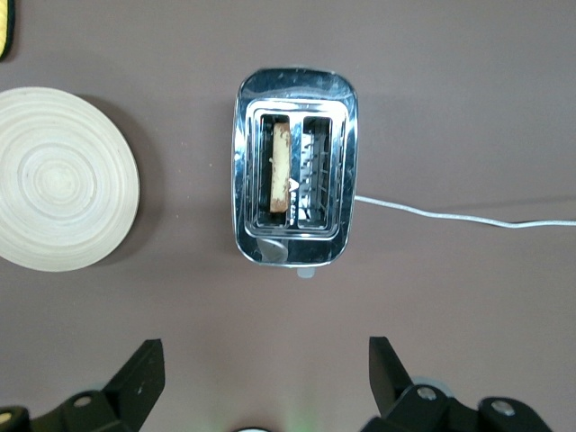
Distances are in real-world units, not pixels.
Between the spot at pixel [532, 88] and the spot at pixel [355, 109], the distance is 38.7 cm.
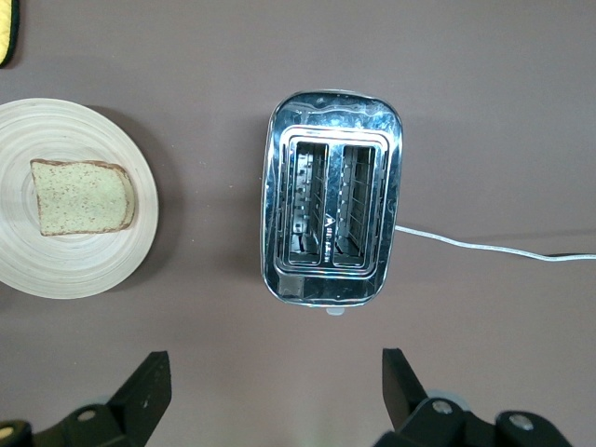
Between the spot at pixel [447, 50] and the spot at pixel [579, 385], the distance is 65.1 cm.
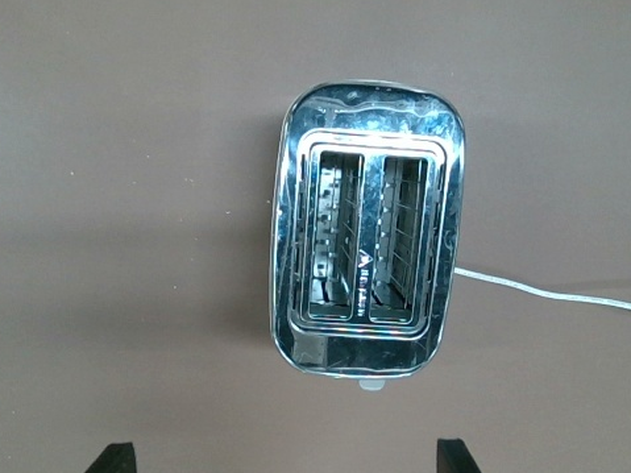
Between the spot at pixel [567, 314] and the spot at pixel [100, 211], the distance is 57.2 cm.
